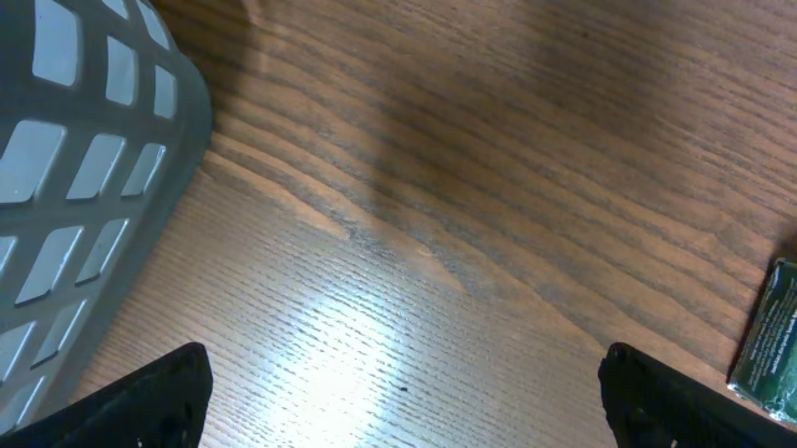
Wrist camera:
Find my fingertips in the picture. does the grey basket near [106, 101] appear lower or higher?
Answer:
Higher.
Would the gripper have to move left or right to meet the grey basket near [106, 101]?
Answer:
left
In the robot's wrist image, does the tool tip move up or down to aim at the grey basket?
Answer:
up
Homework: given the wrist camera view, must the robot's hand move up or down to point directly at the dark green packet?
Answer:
down
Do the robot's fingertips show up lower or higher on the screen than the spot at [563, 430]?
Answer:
Higher.
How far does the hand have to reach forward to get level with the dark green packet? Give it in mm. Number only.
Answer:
54
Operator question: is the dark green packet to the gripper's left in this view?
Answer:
Nope.
